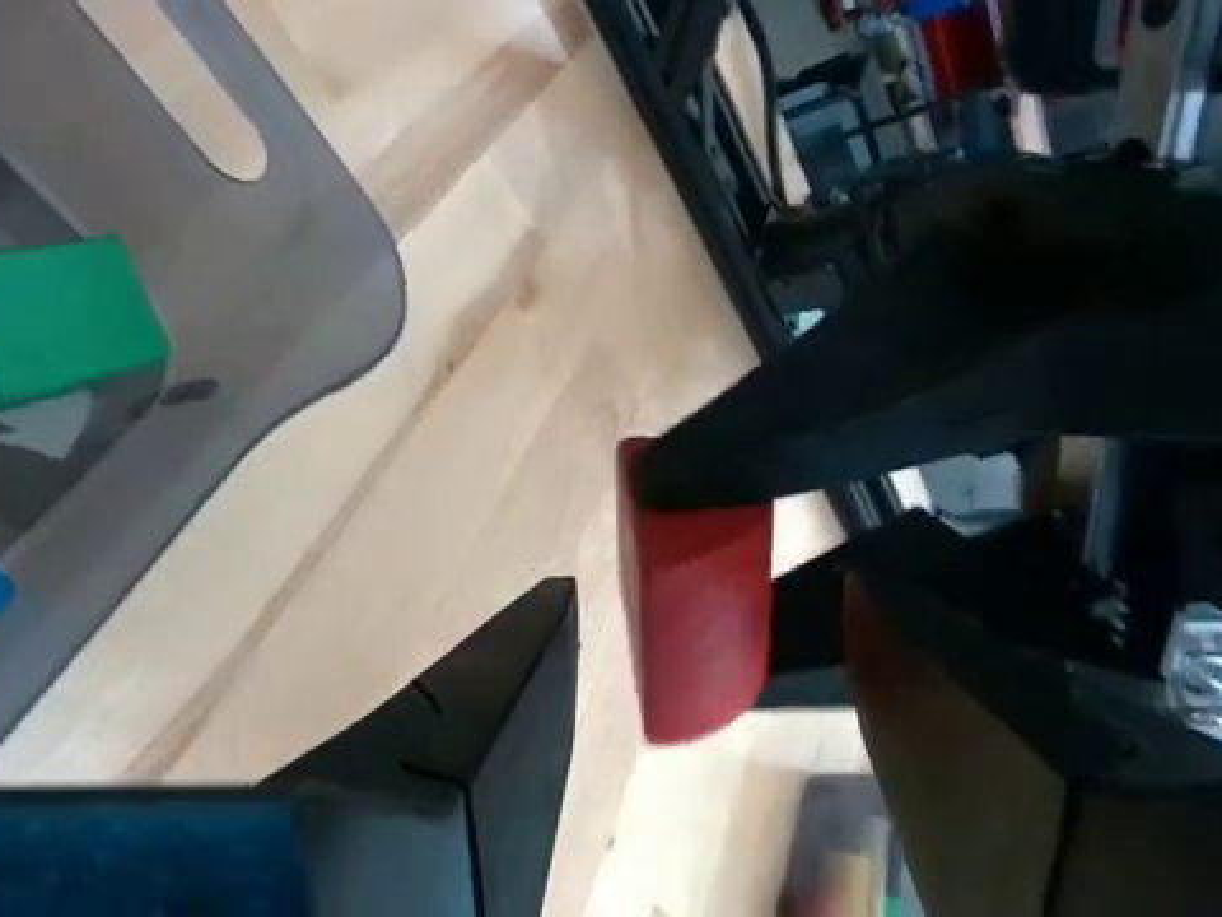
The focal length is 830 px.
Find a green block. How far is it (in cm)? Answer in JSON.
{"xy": [52, 306], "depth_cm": 17.2}
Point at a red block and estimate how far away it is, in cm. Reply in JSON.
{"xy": [698, 556], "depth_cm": 10.6}
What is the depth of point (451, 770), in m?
0.062
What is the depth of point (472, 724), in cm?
6.7
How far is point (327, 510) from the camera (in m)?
0.254
